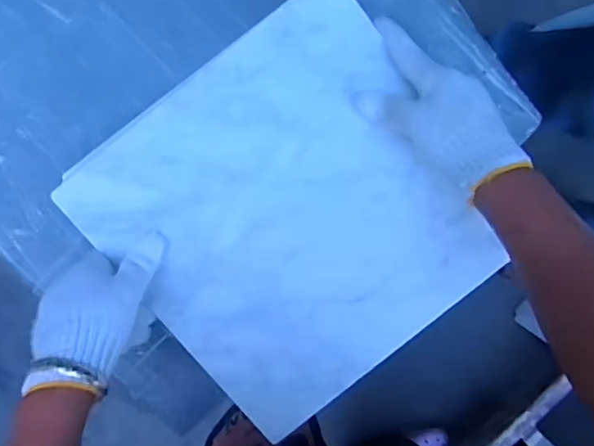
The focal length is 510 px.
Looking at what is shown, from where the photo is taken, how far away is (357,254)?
47.3 centimetres

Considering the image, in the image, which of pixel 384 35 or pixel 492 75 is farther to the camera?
pixel 492 75

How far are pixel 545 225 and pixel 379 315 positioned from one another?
18.2 cm

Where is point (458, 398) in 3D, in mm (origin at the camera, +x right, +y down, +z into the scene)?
(391, 425, 1266)

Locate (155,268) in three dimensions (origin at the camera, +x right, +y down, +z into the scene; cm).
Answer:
(-12.1, 3.8, 43.8)

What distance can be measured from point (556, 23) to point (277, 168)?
544mm

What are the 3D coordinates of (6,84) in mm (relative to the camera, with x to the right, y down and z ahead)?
(-272, -130, 471)

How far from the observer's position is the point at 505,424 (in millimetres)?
1181

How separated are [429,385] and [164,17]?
1.128 metres

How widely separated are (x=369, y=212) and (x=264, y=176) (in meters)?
0.100

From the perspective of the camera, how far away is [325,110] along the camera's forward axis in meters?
0.441

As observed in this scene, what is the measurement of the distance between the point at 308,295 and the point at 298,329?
1.35 inches

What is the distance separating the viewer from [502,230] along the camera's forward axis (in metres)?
0.374

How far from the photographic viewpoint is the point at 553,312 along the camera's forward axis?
35.1cm

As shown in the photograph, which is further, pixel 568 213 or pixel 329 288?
pixel 329 288

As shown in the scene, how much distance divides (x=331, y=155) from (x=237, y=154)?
0.083 m

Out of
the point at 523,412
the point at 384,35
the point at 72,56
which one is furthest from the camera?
the point at 523,412

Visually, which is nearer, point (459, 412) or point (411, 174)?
point (411, 174)

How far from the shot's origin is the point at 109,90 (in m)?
0.487

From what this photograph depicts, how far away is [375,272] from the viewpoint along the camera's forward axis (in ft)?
1.568

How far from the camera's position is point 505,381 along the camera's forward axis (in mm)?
1192

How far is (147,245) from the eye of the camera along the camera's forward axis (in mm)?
440

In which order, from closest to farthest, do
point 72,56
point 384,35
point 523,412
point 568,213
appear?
point 568,213 < point 384,35 < point 72,56 < point 523,412
